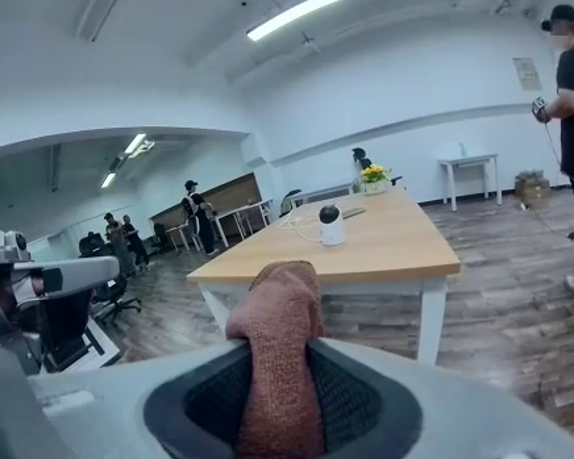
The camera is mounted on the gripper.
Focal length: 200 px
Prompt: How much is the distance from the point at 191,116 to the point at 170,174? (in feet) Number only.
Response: 11.3

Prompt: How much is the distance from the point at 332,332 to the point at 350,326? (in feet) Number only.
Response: 0.4

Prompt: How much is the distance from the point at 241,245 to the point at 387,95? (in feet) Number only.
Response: 11.0

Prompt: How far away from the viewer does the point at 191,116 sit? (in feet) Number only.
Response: 8.0

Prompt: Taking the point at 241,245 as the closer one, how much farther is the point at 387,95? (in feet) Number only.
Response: 5.7

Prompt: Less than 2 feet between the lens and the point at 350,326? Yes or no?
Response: no

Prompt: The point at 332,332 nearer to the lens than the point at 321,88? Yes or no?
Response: yes

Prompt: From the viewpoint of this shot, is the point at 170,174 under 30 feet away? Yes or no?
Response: yes

